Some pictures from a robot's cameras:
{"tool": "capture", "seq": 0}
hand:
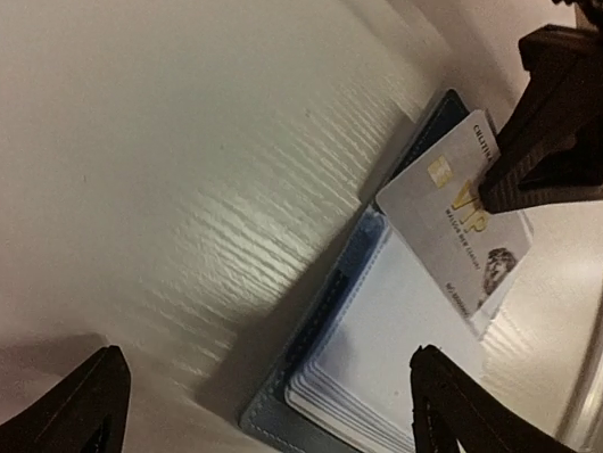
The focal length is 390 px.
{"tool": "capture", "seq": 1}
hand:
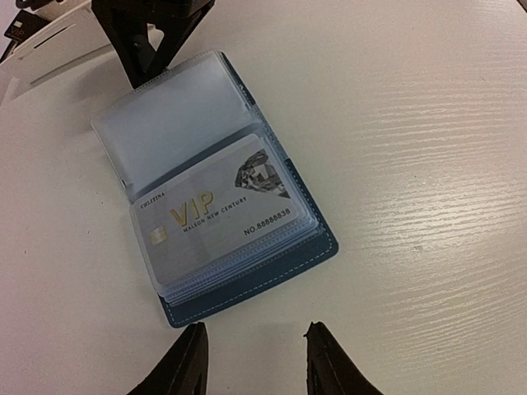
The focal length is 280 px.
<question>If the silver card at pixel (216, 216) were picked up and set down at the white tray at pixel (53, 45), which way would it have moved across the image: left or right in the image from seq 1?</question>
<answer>Left.</answer>
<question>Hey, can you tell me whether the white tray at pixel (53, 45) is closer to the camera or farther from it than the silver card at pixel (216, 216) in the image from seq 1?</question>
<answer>Farther.</answer>
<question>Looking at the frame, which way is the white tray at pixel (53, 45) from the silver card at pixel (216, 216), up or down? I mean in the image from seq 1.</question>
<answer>Up.</answer>
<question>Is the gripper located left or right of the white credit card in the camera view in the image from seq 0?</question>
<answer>Left.</answer>
